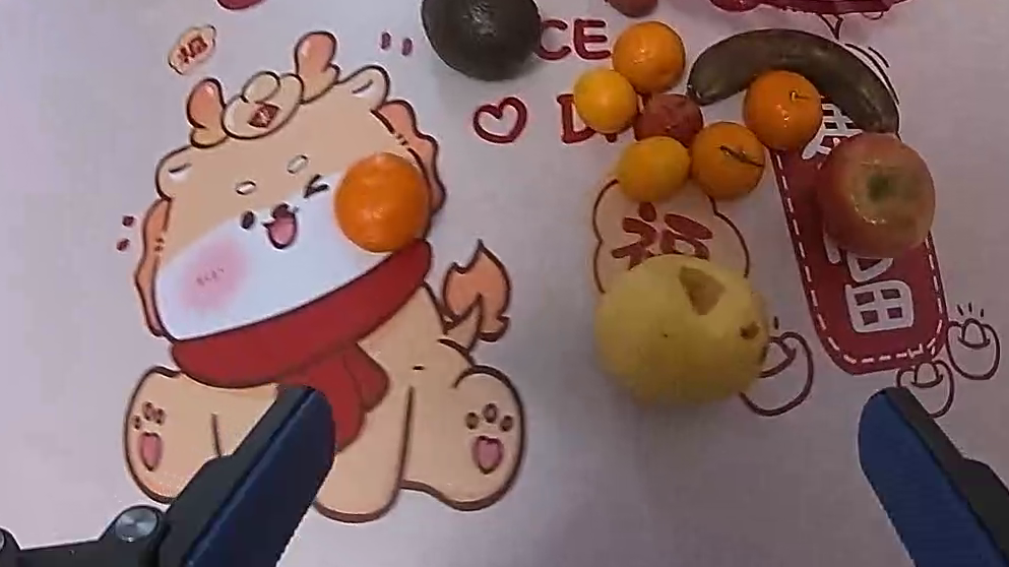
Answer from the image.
Measure the width of the yellow pear from the image. Tell me briefly.

The yellow pear is roughly 69 millimeters across.

Please estimate how far the orange at 381,202 lies from the dark avocado at 483,23. Use a full sentence.

The direct distance between the orange at 381,202 and the dark avocado at 483,23 works out to 103 millimeters.

please estimate depth for the orange at 381,202
Tell me briefly.

The orange at 381,202 sits 270 millimeters from the camera.

